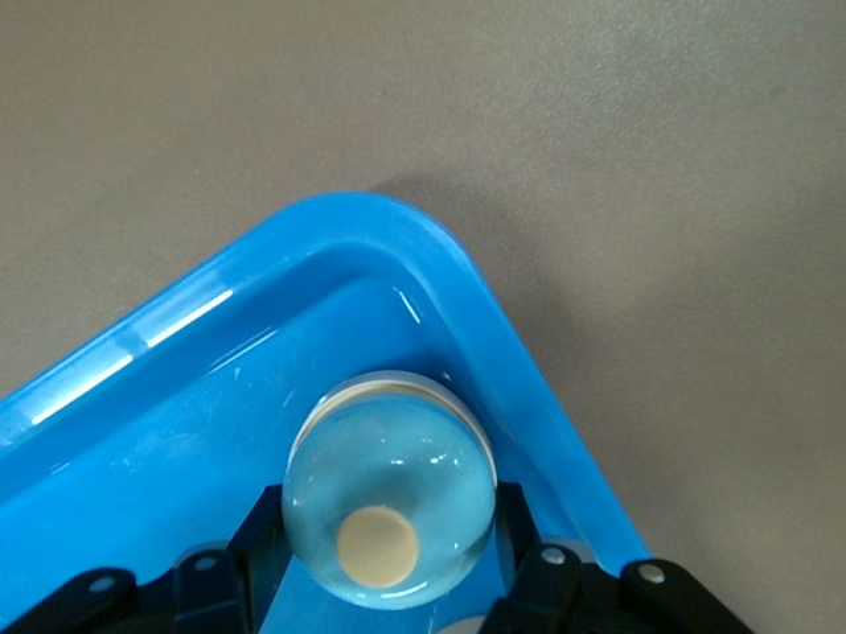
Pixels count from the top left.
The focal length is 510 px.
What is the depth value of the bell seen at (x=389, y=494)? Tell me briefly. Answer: The depth of the bell seen at (x=389, y=494) is 12.2 centimetres.
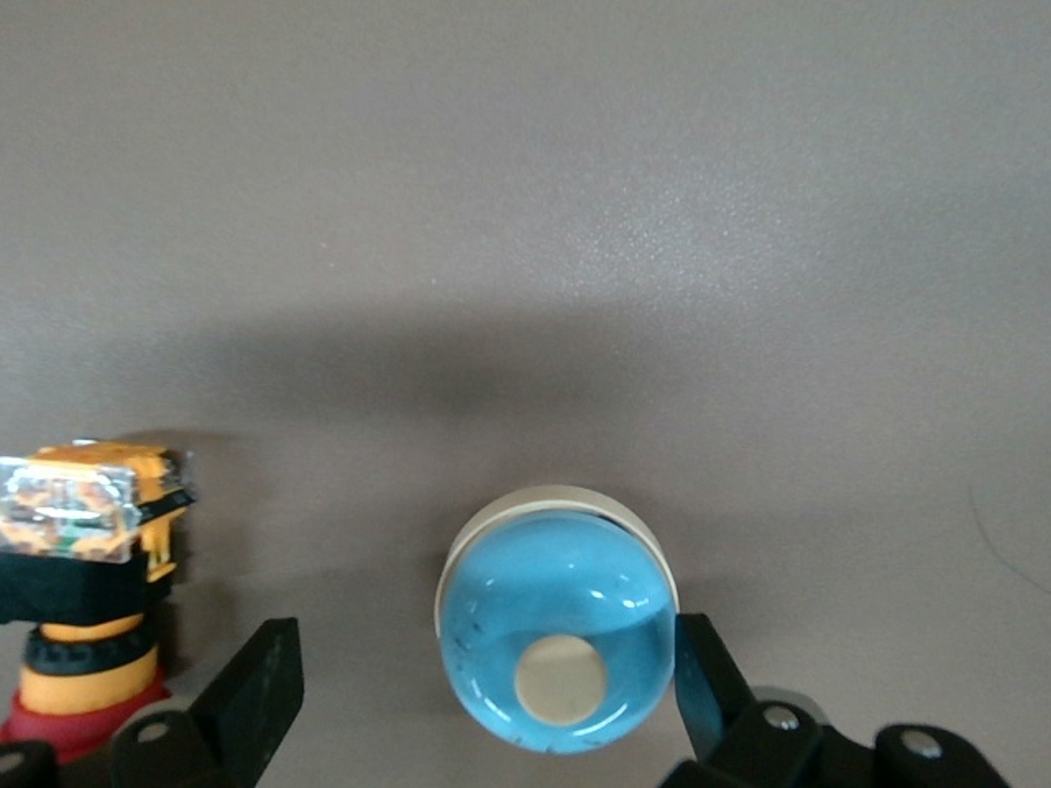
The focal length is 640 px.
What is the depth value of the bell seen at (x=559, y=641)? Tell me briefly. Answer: The depth of the bell seen at (x=559, y=641) is 13.9 centimetres.
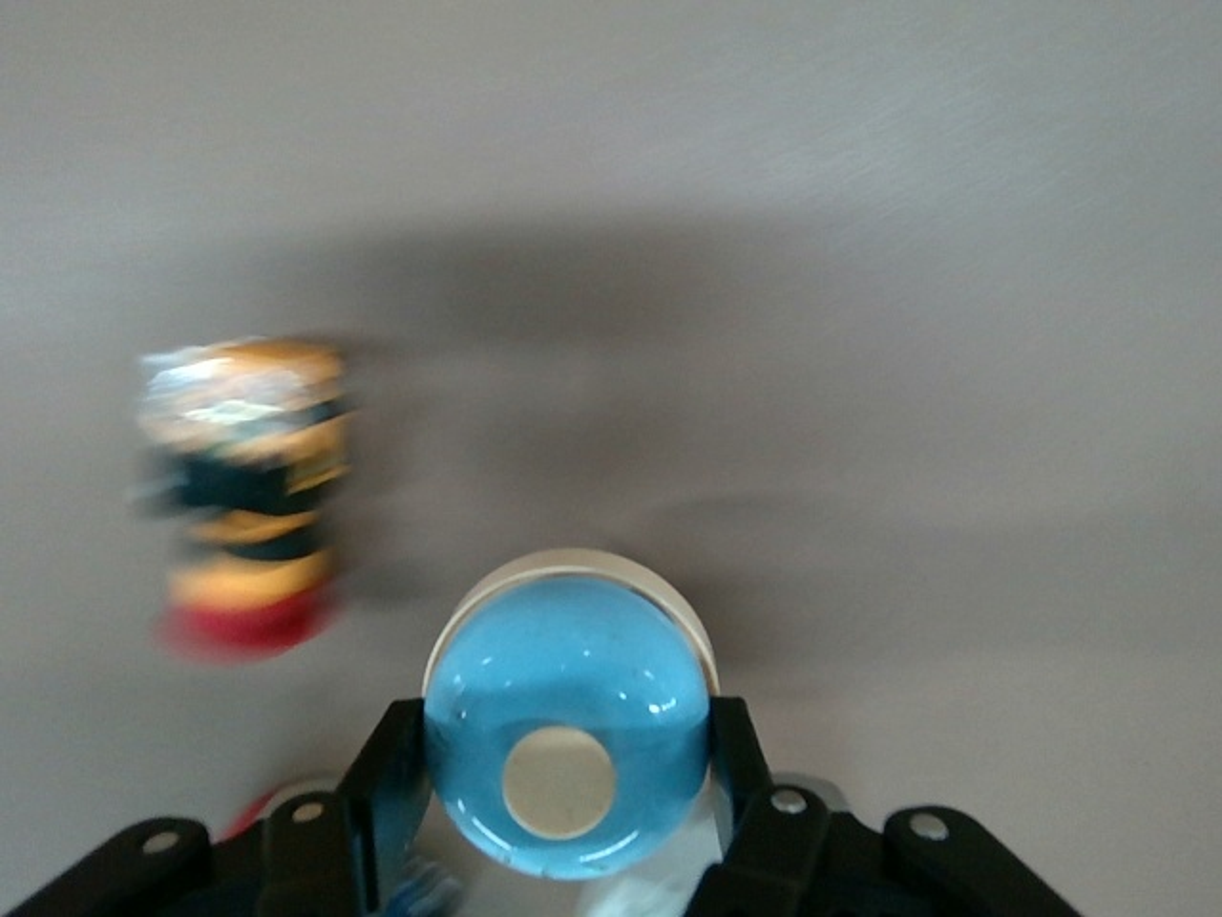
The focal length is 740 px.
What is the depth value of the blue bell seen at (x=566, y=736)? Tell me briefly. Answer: The depth of the blue bell seen at (x=566, y=736) is 12.7 centimetres.
